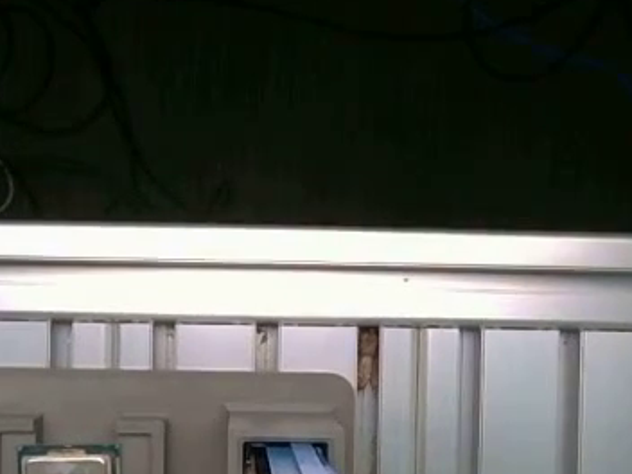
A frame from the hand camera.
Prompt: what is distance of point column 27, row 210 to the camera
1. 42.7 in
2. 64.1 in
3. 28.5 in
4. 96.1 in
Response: 1.

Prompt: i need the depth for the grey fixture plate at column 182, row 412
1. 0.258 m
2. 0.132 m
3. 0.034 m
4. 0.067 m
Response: 1.

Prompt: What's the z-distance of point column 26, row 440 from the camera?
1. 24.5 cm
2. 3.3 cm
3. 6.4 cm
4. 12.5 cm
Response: 1.

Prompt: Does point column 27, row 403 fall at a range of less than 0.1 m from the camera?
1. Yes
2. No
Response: 2.

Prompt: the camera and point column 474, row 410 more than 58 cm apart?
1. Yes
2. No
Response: 2.

